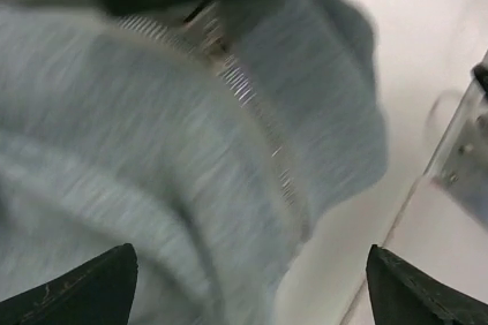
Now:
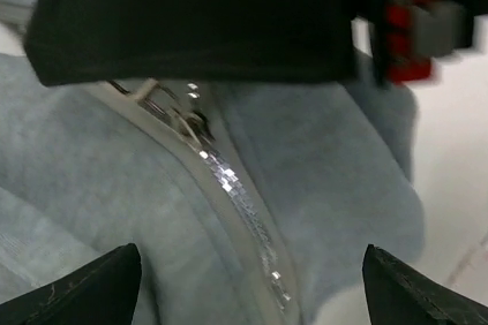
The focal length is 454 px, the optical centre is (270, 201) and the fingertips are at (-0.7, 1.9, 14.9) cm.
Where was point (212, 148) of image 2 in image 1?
[233, 68]
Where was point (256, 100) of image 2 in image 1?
[263, 27]
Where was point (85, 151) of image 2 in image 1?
[110, 88]
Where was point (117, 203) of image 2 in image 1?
[141, 134]
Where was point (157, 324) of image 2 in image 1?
[192, 235]
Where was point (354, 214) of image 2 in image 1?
[337, 132]
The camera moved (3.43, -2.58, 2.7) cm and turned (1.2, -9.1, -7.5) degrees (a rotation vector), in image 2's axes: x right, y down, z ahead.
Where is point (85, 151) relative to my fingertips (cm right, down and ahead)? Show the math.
Match in image 1: (110, 88)
Lens distortion: small
Corrected for the turn = (110, 88) rotated by (-1.2, 9.1, 7.5) degrees = (202, 88)
Shift in x = 202 - 85 = 117 px
Pixels from centre = 202 - 270 = -68 px
Depth = (focal length * move right - pixels from centre * move ahead) / shift = (454 * 3.43 - (-68) * 2.7) / 117 = (1557.22 - (-183.6)) / 117 = 1740.82 / 117 = 14.9 cm
Right of the camera = (x - centre x) * depth / focal length = (85 - 270) * 14.9 / 454 = -6.1 cm
Down from the camera = (y - centre y) * depth / focal length = (151 - 201) * 14.9 / 454 = -1.6 cm
Offset = (right, down, depth) - fingertips = (-6.1, -1.6, 14.9) - (-0.7, 1.9, 14.9) = (-5.4, -3.5, 0.0) cm
Between the fingers? no
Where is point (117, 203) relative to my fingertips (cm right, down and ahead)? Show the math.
Match in image 1: (141, 134)
Lens distortion: small
Corrected for the turn = (141, 134) rotated by (-1.2, 9.1, 7.5) degrees = (225, 134)
Shift in x = 225 - 117 = 108 px
Pixels from centre = 225 - 270 = -45 px
Depth = (focal length * move right - pixels from centre * move ahead) / shift = (454 * 3.43 - (-45) * 2.7) / 108 = (1557.22 - (-121.5)) / 108 = 1678.72 / 108 = 15.5 cm
Right of the camera = (x - centre x) * depth / focal length = (117 - 270) * 15.5 / 454 = -5.2 cm
Down from the camera = (y - centre y) * depth / focal length = (203 - 201) * 15.5 / 454 = 0.1 cm
Offset = (right, down, depth) - fingertips = (-5.2, 0.1, 15.5) - (-0.7, 1.9, 14.9) = (-4.5, -1.8, 0.6) cm
Between the fingers? no
